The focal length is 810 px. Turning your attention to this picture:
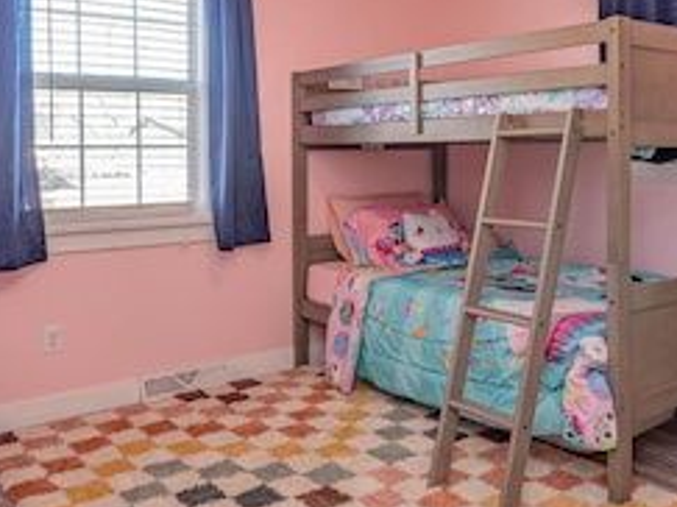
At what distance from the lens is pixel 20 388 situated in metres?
3.40

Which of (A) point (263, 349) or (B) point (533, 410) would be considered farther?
(A) point (263, 349)

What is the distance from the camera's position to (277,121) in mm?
3962

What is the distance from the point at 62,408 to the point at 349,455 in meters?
1.27

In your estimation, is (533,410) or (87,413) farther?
(87,413)

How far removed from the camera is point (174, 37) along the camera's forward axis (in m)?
3.68

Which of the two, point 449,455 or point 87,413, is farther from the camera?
point 87,413

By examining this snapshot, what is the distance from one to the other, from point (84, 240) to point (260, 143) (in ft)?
2.98

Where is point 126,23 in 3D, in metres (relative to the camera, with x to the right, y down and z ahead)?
(-0.93, -1.02, 3.54)

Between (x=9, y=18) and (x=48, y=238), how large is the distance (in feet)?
2.93

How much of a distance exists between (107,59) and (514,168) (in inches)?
80.3

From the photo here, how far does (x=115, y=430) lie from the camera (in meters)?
3.32

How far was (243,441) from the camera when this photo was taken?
3152 mm

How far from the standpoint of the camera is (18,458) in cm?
307

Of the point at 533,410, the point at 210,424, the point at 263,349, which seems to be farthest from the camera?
the point at 263,349

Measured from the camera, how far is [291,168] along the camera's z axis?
4.01m

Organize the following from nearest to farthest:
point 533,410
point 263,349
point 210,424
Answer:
point 533,410
point 210,424
point 263,349

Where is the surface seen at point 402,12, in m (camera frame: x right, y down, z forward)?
(0.36, -1.35, 4.39)

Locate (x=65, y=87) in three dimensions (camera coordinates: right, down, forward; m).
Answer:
(-1.15, -0.71, 3.43)

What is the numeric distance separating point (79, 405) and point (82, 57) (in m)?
1.46

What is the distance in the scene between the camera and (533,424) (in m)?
2.68

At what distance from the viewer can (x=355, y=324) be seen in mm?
3629

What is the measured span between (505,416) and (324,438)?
79 centimetres
